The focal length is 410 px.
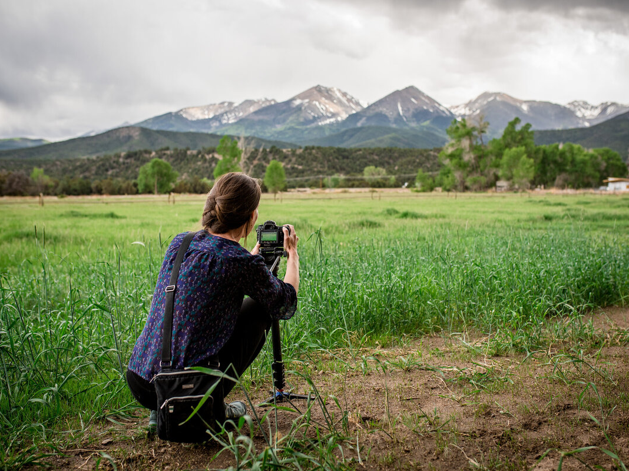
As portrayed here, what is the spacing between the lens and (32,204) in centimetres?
3032

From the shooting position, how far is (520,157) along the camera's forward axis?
61.0 m

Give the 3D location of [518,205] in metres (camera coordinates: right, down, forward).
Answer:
(13.51, -1.98, 26.70)

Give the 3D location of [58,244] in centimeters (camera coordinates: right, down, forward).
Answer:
(-719, 25, 1158)

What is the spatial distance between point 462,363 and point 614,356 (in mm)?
1444

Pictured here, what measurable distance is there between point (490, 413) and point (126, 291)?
12.2ft

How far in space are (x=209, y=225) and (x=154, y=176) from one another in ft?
237

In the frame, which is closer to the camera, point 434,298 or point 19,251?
point 434,298

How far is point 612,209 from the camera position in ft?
69.2

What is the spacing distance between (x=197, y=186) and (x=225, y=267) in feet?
231

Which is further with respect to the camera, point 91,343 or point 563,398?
point 91,343

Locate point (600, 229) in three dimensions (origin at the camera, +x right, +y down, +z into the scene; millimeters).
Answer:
(9150, -206, 12854)

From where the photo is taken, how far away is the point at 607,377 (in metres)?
3.17

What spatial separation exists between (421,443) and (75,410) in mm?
2381

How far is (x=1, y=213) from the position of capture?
21082mm

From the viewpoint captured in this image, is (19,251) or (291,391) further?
(19,251)

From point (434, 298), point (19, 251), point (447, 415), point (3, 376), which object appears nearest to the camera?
point (447, 415)

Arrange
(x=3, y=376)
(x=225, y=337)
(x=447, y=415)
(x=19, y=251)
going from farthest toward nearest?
(x=19, y=251) > (x=3, y=376) > (x=447, y=415) > (x=225, y=337)

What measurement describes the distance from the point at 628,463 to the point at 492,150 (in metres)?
71.7

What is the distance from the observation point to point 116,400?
3086 millimetres

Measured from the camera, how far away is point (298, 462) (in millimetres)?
2016

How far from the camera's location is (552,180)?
235ft

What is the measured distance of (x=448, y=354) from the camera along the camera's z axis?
3.87 m
